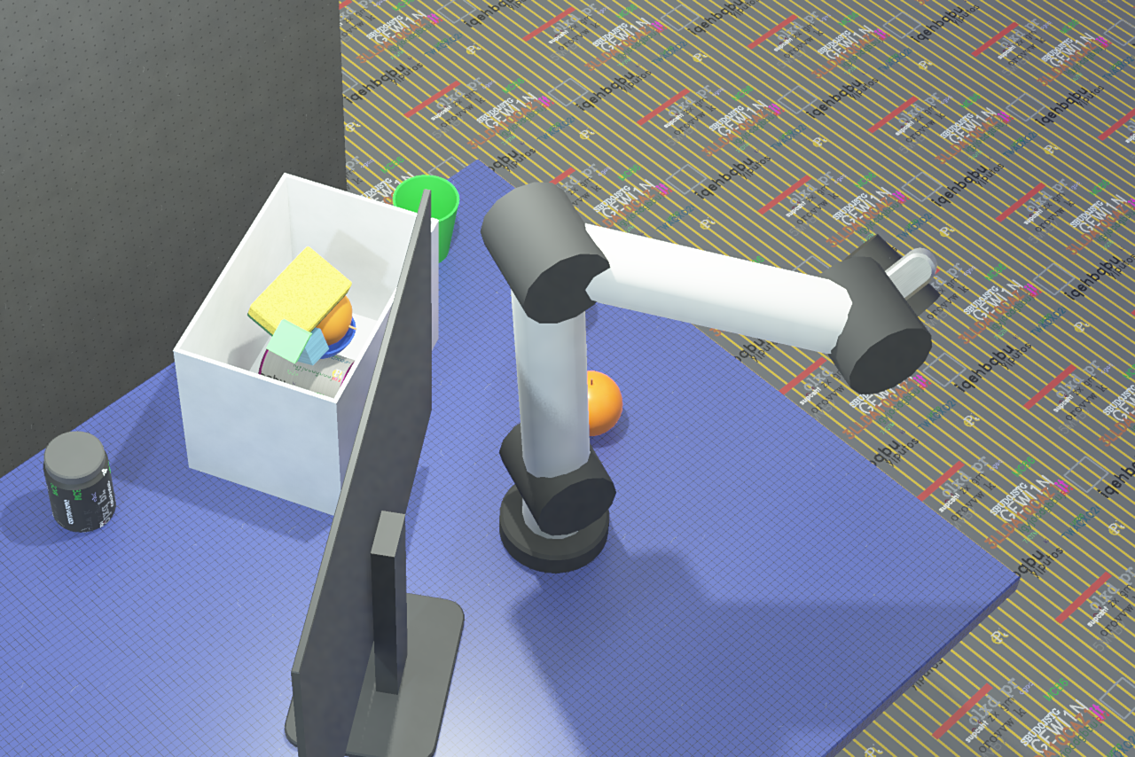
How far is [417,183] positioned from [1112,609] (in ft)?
4.960

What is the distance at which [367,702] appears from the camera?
105.29 inches

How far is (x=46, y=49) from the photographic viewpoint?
291.6cm

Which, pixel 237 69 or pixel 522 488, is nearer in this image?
pixel 522 488

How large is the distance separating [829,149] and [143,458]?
2.024m

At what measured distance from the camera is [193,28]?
121.96 inches

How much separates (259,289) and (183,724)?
1.831 feet

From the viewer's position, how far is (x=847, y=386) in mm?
4193

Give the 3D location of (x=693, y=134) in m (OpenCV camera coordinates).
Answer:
(0.240, -0.465, 4.568)

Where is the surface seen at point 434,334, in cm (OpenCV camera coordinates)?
(-16.6, -5.5, 300.1)

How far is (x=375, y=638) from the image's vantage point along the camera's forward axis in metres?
2.599

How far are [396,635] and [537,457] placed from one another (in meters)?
0.257

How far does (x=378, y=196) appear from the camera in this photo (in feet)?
14.541

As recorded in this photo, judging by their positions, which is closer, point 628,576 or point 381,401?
point 381,401

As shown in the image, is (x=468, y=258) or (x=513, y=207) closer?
(x=513, y=207)

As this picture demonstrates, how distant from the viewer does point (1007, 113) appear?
464.1 centimetres

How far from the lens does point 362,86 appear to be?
15.131 ft
